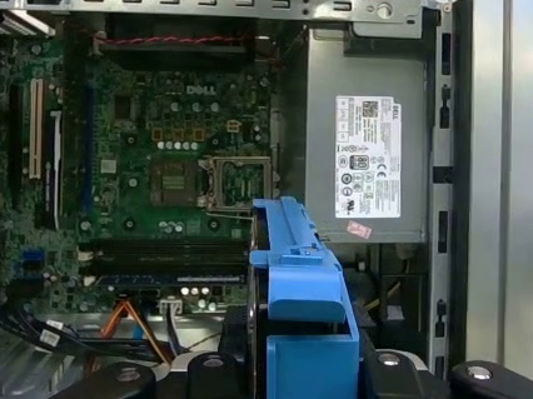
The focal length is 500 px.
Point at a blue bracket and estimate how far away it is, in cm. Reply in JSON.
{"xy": [310, 368], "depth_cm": 11.6}
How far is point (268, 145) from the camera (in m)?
0.453
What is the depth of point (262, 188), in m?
0.451
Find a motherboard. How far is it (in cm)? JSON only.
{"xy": [133, 169], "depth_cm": 44.4}
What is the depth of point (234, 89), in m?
0.452
